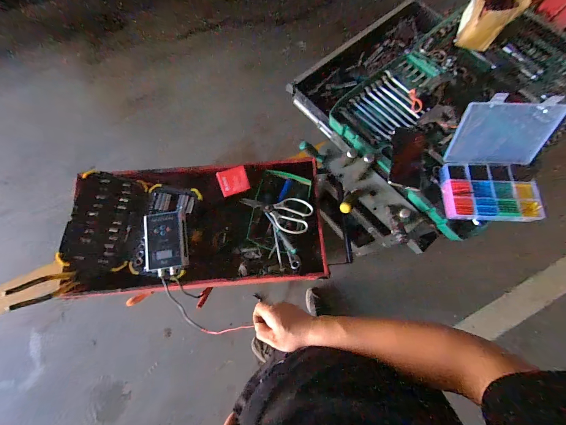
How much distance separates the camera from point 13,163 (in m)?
1.517

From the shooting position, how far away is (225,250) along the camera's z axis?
69.8 cm

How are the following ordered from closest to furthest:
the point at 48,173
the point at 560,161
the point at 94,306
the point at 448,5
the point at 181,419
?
the point at 560,161, the point at 448,5, the point at 181,419, the point at 94,306, the point at 48,173

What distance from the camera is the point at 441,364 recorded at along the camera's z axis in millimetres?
309

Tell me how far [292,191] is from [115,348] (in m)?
1.356

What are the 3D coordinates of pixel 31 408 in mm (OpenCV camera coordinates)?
(-1242, 966, 1207)

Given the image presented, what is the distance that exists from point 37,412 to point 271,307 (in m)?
1.631

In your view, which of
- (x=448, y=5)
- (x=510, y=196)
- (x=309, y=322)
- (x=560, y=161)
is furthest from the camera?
(x=448, y=5)

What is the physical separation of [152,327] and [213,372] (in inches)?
16.05

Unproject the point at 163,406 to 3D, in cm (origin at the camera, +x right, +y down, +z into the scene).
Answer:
(-59.5, 97.1, 122.3)

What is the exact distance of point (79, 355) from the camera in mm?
1296

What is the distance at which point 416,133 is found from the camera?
61.3 centimetres

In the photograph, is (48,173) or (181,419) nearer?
(181,419)

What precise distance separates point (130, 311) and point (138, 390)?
385mm

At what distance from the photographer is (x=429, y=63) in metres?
0.682

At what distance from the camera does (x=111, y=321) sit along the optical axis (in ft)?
4.445

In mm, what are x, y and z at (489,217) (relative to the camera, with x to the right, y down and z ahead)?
(460, 11, 546)

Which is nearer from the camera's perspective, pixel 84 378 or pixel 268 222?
pixel 268 222

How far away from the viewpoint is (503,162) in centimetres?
57.6

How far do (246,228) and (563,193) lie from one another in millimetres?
915

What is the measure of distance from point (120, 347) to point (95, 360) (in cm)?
12.7

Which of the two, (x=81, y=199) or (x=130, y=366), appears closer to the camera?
(x=81, y=199)

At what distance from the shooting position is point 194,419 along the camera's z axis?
1190 mm
